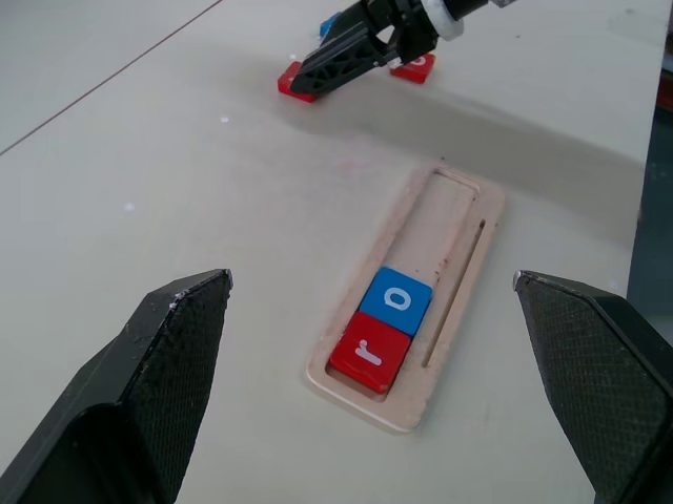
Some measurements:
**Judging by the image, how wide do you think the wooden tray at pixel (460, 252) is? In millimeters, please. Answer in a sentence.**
The wooden tray at pixel (460, 252) measures 60 mm across.

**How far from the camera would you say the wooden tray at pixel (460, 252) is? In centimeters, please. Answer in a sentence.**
Relative to the camera, the wooden tray at pixel (460, 252) sits at a depth of 24.5 cm.

